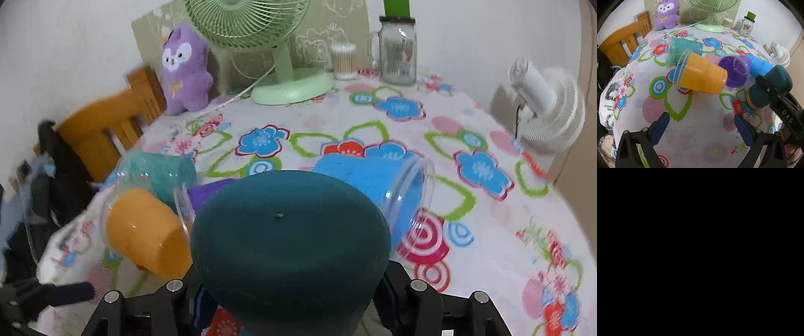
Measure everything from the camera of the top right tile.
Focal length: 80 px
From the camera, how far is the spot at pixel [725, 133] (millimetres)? 133 mm.
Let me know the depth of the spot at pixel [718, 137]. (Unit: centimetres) 12.8 cm.
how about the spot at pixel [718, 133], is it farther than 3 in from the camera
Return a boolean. True
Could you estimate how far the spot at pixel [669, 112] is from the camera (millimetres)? 140 mm.
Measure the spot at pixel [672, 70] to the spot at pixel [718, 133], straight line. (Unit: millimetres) 174 mm.
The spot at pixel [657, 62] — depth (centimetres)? 19.2 cm.
